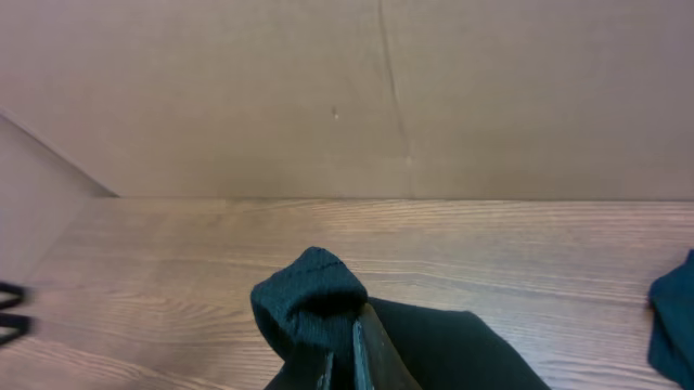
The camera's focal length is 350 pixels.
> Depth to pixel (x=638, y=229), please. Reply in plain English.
Pixel (x=638, y=229) appears at a camera distance of 20.4 inches.
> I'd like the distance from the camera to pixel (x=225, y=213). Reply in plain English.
From where the picture was taken, pixel (x=225, y=213) is about 31.9 inches away.
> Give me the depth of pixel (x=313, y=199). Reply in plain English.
The range from the camera to pixel (x=313, y=199) is 29.7 inches.
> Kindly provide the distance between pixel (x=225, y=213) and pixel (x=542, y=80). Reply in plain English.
The real-world distance between pixel (x=225, y=213) and pixel (x=542, y=80) is approximately 26.3 inches.
